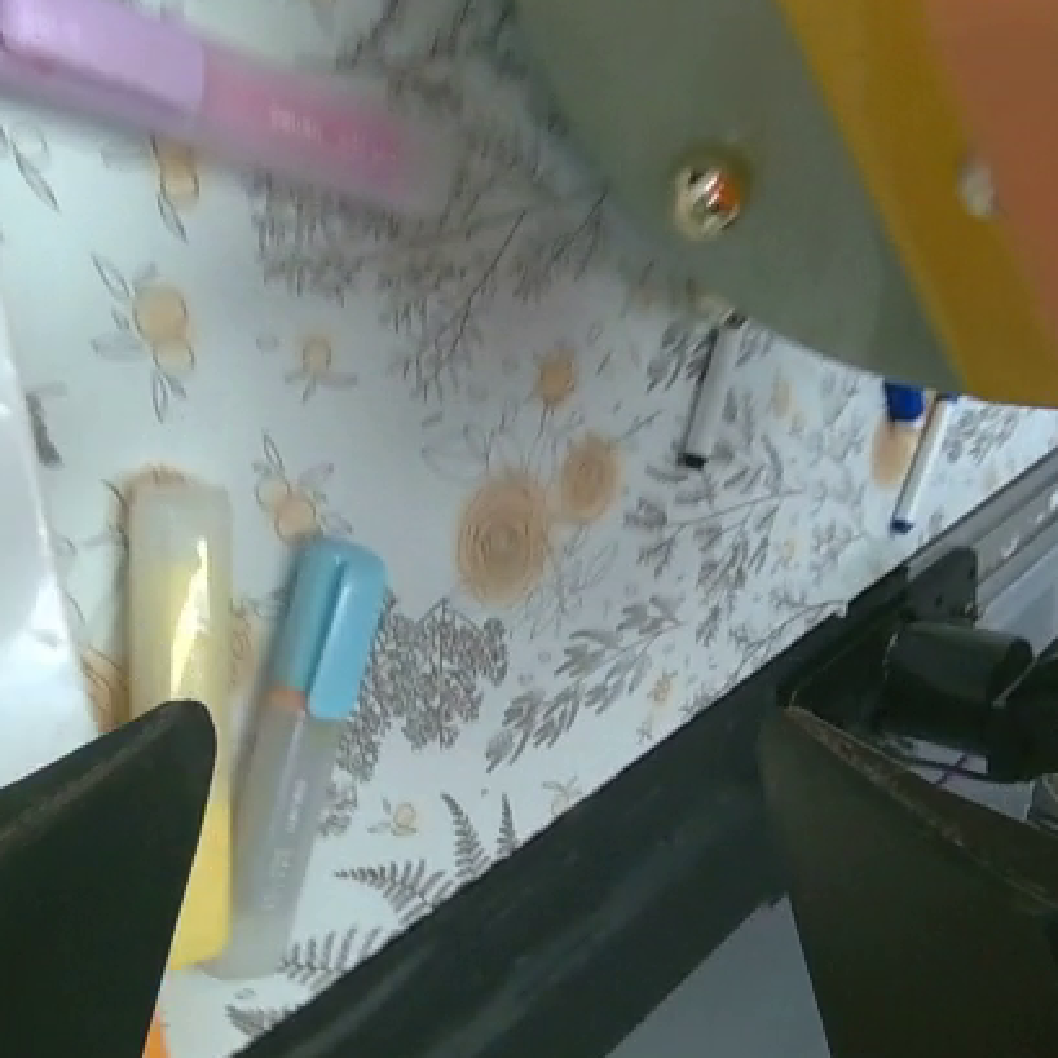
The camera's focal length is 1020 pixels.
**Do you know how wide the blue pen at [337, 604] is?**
Width-wise, the blue pen at [337, 604] comes in at 2.2 cm.

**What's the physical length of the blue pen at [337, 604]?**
From one end to the other, the blue pen at [337, 604] is roughly 11.8 cm.

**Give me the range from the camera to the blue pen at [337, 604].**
The picture puts the blue pen at [337, 604] at a depth of 26.1 cm.

